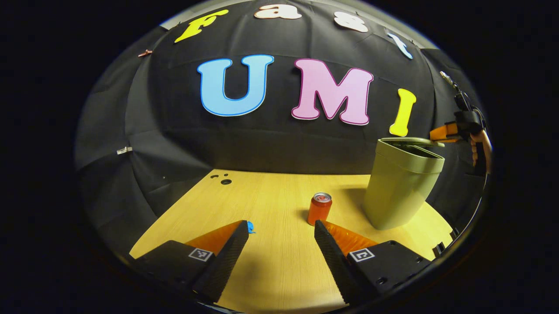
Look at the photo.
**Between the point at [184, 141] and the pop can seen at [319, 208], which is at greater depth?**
the point at [184, 141]

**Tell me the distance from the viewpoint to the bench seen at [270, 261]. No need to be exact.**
~256 millimeters

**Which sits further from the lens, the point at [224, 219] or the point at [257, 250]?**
the point at [224, 219]

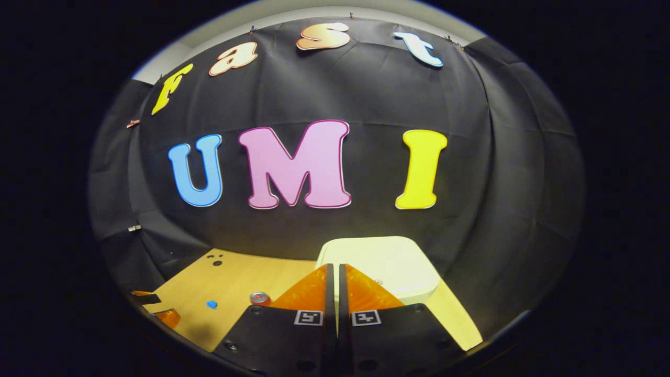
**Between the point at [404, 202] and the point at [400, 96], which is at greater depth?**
the point at [404, 202]

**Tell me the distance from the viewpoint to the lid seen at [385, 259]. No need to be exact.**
~274 millimeters

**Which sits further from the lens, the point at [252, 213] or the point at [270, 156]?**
the point at [252, 213]

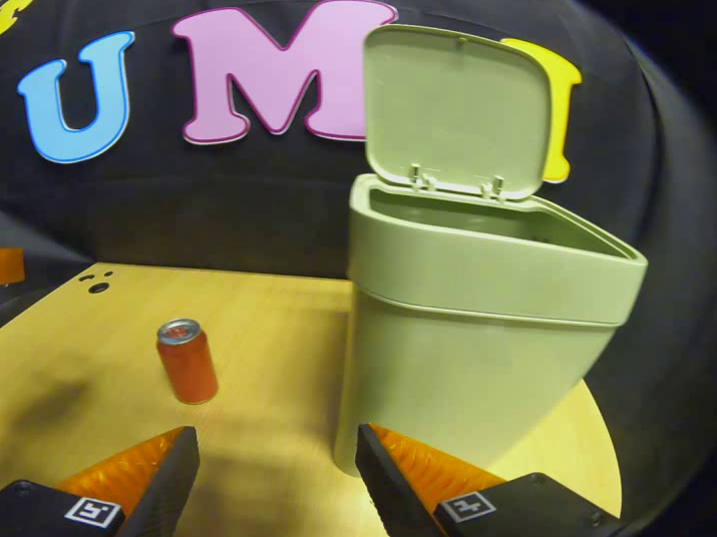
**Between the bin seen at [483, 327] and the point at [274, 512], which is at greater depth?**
the point at [274, 512]

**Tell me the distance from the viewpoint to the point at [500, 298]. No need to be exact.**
~158 millimeters

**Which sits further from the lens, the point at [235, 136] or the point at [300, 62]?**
the point at [235, 136]

